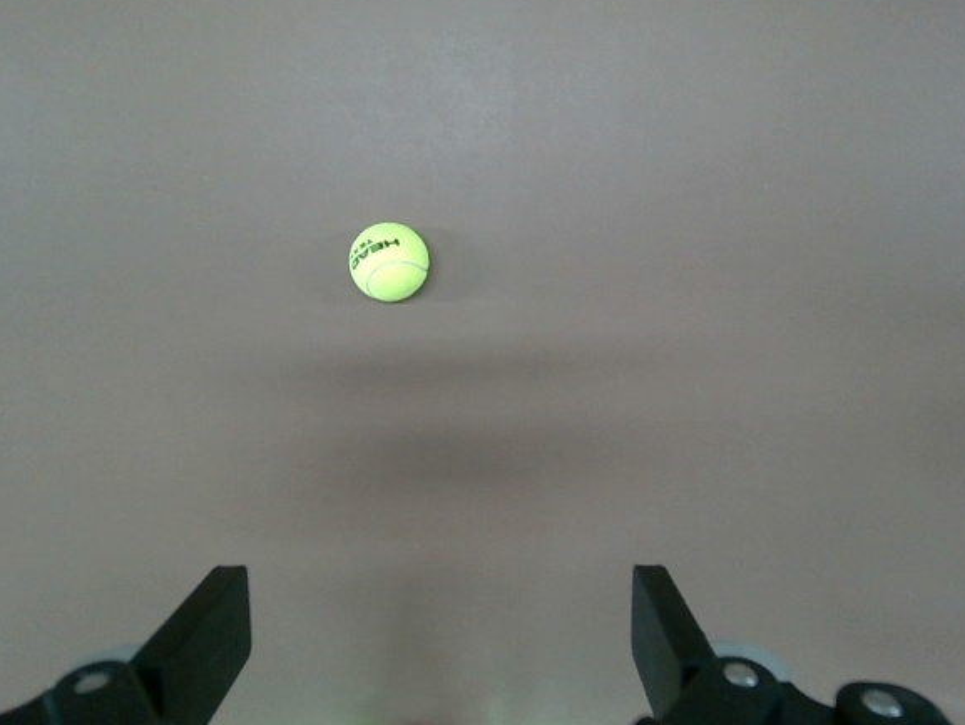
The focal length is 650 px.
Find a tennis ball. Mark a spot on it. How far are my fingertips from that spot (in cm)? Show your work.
Where the fingertips would meet: at (442, 575), depth ≈ 16.4 cm
Tennis ball: at (388, 263), depth ≈ 52.3 cm
Ahead = object depth − fingertip depth = 52.3 − 16.4 = 35.9 cm
Right of the fingertips ≈ -6.6 cm
Down from the fingertips ≈ -11.6 cm
Total distance = √(ahead² + right² + down²) = √(35.9² + (-6.6)² + (-11.6)²) = 38.3 cm
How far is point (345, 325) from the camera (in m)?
0.592
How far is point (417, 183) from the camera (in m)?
0.569
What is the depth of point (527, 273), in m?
0.585
